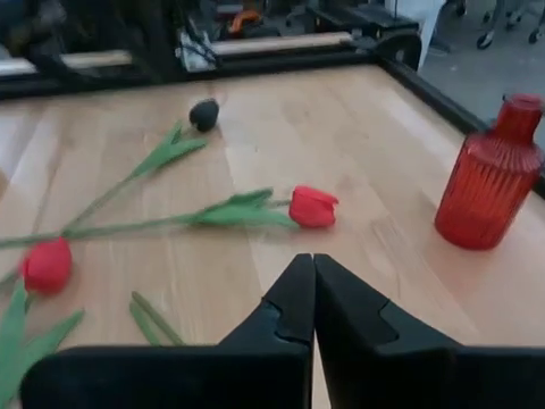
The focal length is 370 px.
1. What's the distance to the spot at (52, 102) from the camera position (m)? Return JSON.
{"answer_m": 0.549}
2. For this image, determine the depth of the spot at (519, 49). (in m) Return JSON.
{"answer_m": 3.256}
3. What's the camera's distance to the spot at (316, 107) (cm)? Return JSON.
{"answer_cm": 52.8}
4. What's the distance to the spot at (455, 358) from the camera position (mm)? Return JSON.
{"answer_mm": 36}
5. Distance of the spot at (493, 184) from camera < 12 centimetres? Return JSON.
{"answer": false}
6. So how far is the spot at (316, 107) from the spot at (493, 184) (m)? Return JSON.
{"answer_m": 0.302}
